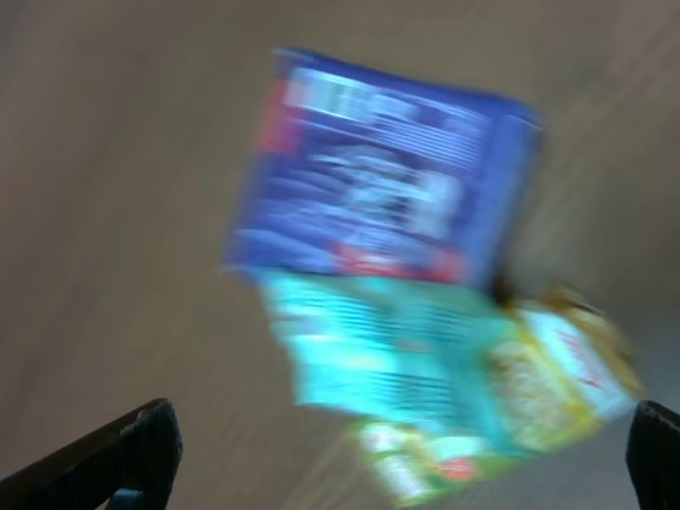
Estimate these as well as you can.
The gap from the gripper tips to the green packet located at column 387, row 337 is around 114 millimetres.
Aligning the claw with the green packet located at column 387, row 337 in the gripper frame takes 7 millimetres left and 48 millimetres down.
